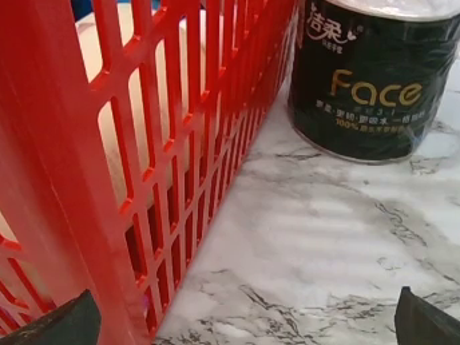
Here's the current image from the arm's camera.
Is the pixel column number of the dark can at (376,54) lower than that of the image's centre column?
no
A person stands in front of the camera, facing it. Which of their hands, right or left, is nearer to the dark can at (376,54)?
left
